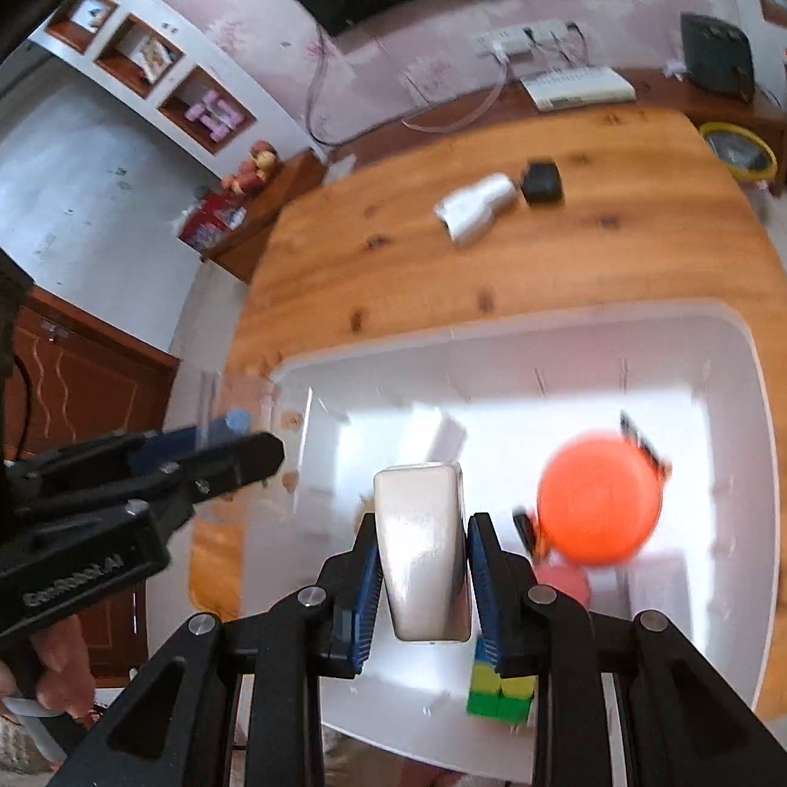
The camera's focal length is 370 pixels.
Q1. Which sits further from the lens, the colour cube or the white bin?
A1. The colour cube.

Q2. Along the viewing direction, how far away is the cream block? Measure in centimeters.
A2. 9.7 centimeters.

Q3. Please work out how wide the cream block is. Measure in centimeters.
A3. 2.3 centimeters.

